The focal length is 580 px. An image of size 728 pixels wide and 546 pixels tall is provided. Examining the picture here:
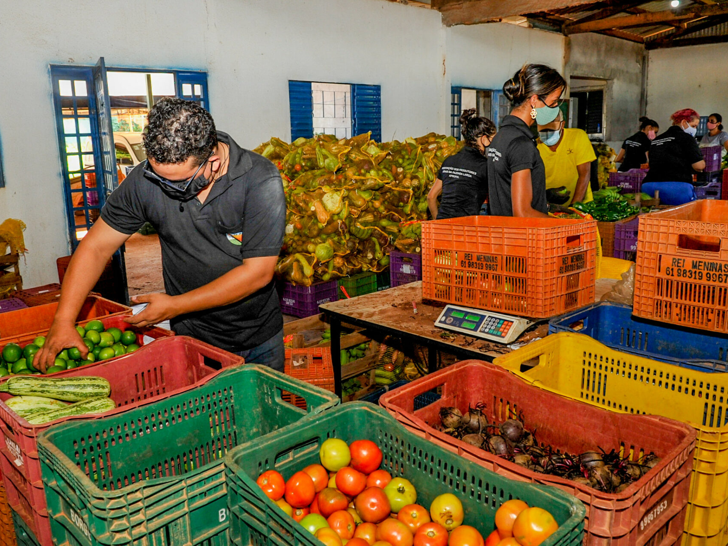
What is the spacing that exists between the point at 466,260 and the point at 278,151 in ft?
14.7

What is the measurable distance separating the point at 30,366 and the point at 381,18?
10.1 meters

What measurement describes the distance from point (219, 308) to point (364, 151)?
449 cm

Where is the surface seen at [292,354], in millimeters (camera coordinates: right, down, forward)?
(-506, 574, 4094)

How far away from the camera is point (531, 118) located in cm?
365

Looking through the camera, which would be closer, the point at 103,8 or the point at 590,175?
the point at 590,175

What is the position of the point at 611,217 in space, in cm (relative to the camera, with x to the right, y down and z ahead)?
(275, -61, 653)

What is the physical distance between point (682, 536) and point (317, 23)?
956cm

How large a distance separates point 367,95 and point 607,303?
338 inches

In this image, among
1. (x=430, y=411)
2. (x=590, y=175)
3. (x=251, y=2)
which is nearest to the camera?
(x=430, y=411)

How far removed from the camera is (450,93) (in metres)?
12.6

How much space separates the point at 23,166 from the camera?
6756 millimetres

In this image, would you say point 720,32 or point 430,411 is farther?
point 720,32

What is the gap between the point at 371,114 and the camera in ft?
35.8

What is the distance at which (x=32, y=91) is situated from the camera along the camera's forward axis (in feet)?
22.0

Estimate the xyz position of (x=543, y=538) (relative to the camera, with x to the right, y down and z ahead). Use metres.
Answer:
(0.39, 0.57, 1.26)

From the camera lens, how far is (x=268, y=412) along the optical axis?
2.03 meters

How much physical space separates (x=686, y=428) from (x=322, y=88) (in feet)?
31.4

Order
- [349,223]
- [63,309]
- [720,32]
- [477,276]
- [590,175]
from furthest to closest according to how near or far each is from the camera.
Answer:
[720,32] > [349,223] > [590,175] > [477,276] > [63,309]

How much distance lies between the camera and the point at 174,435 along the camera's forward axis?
1908 millimetres

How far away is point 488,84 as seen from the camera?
13.6 m

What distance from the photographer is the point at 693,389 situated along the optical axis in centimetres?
211

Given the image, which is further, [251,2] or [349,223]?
[251,2]
